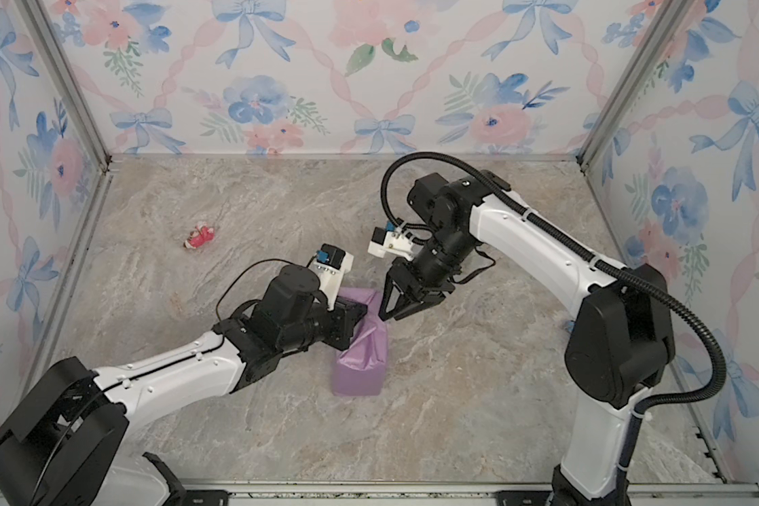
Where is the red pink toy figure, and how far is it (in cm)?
(200, 234), 106.2 cm
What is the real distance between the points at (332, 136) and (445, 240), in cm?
57.7
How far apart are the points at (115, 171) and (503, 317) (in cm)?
95.0
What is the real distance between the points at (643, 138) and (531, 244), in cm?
71.5
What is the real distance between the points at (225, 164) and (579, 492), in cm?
94.1
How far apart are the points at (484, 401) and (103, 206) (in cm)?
90.5
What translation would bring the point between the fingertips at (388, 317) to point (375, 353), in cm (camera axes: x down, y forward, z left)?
4.8, -3.6, 2.5
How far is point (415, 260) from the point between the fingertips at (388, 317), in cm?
11.1
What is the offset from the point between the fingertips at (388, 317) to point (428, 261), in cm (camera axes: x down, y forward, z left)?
-9.8, -7.1, -4.9
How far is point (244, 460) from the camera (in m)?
0.81
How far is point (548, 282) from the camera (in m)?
0.57
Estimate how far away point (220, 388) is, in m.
0.59
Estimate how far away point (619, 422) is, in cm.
56.5
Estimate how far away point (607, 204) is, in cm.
121.8
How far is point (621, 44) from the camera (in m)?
1.06
